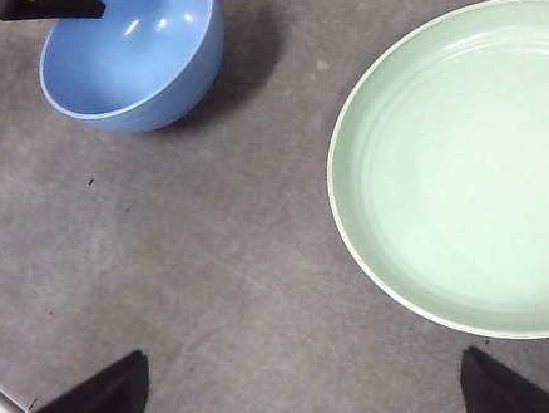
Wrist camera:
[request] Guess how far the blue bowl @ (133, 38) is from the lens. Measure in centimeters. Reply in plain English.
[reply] It's 44.4 cm away.
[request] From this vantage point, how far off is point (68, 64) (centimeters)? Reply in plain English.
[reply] Maybe 41.1 cm.
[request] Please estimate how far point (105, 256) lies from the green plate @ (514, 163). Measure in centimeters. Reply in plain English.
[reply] About 27.2 cm, straight-line.
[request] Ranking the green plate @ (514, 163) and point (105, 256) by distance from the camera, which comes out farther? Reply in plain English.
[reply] Point (105, 256) is further away.
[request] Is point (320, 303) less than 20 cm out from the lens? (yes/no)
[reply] No
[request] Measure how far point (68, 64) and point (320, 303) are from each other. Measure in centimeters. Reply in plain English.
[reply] It comes to 24.5 cm.
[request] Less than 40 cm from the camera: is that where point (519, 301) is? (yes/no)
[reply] Yes
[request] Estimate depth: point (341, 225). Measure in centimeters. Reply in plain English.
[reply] Maybe 31.8 cm.
